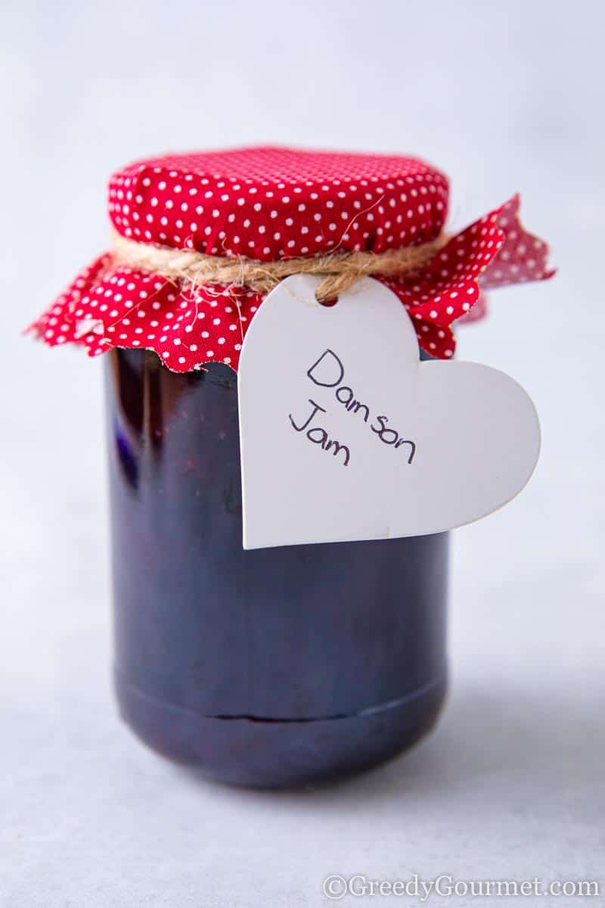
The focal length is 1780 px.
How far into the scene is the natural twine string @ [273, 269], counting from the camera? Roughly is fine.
37 cm
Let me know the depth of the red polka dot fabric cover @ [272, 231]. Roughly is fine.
36 cm
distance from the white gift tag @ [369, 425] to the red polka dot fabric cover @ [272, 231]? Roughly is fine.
4 cm
